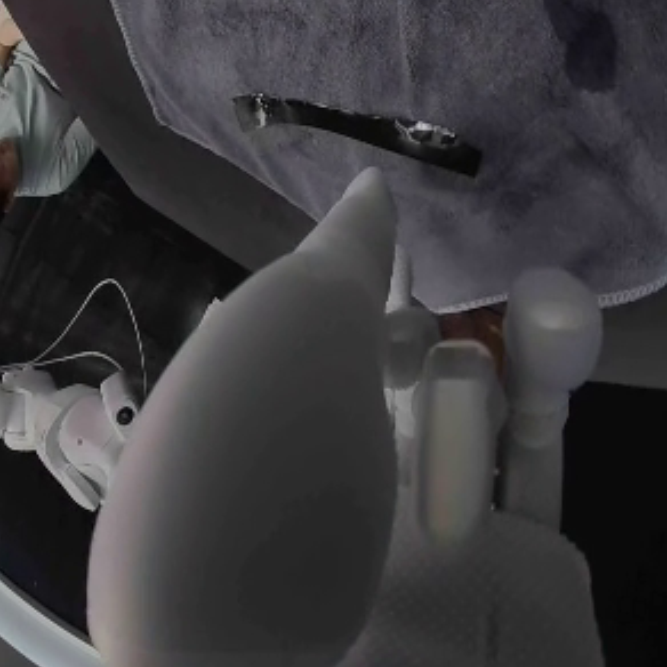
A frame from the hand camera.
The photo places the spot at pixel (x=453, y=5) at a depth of 0.069 m.
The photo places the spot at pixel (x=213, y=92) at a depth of 0.160 m.
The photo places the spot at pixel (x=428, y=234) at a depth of 0.187 m.
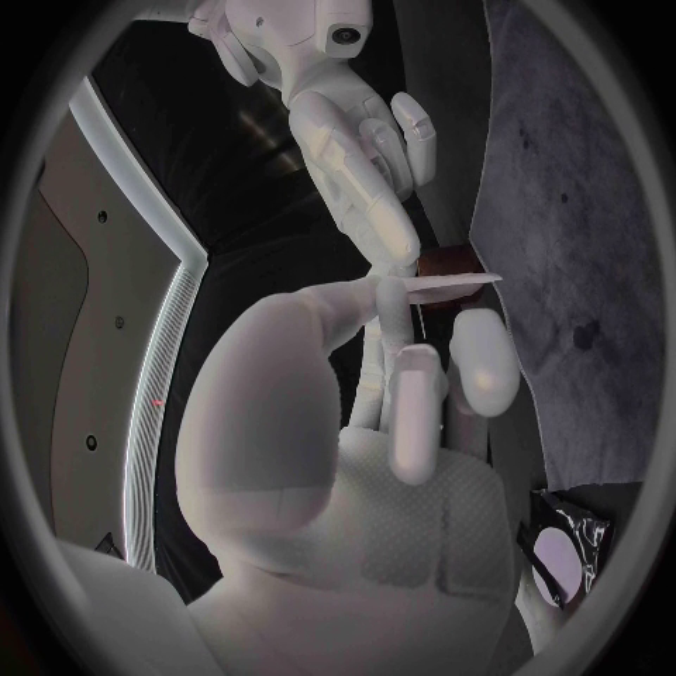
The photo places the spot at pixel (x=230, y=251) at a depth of 1.289 m.
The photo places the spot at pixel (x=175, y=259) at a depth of 1.099 m.
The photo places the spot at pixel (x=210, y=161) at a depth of 0.841 m.
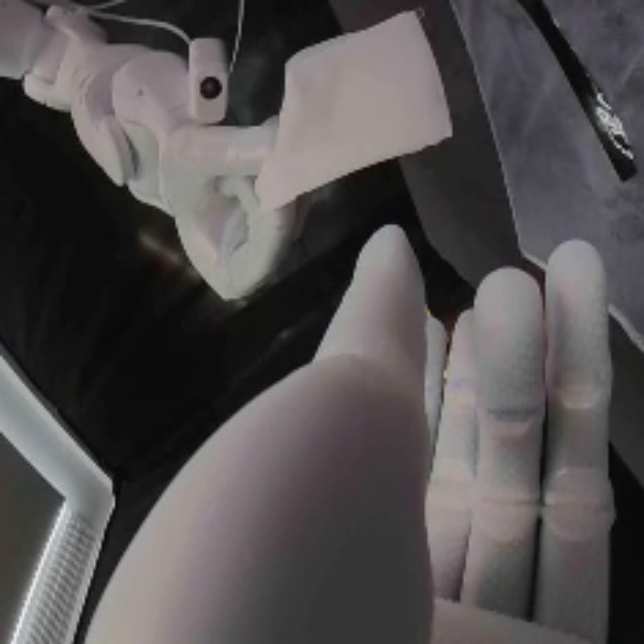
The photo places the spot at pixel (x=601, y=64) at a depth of 0.142 m.
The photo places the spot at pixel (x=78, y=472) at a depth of 1.392 m.
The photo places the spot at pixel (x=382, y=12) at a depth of 0.403 m.
